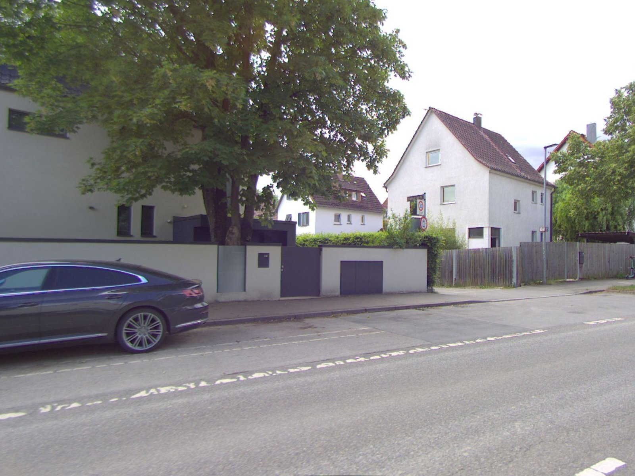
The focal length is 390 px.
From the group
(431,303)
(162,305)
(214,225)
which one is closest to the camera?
(162,305)

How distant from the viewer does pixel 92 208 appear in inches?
558

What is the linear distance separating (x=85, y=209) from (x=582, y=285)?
19.1 meters

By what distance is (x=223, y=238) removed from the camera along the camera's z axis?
451 inches

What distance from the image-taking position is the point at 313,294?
40.3 feet

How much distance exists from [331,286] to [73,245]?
23.1 feet

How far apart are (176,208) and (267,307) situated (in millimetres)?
7844

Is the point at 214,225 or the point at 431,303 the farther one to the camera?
the point at 214,225

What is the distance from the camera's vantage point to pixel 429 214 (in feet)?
85.8

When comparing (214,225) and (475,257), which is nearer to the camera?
(214,225)

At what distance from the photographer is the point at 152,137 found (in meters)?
8.36

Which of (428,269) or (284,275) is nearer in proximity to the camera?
(284,275)

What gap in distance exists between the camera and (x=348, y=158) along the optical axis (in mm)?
12735

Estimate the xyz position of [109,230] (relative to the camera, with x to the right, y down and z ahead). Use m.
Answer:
(-7.35, -0.27, 14.48)

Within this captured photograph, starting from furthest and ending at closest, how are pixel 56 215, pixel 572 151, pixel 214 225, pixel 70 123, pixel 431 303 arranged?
pixel 572 151, pixel 56 215, pixel 214 225, pixel 431 303, pixel 70 123

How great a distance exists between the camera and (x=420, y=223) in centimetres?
1524

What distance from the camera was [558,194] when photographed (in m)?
28.7

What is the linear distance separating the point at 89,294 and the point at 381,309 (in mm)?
6536

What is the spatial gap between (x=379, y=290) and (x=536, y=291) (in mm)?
6119

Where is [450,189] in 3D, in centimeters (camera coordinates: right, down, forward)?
(875, -308, 2503)

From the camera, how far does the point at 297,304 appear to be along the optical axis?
408 inches

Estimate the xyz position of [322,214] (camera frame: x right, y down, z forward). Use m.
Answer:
(0.49, -2.24, 37.97)

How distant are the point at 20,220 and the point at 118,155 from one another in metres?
6.93
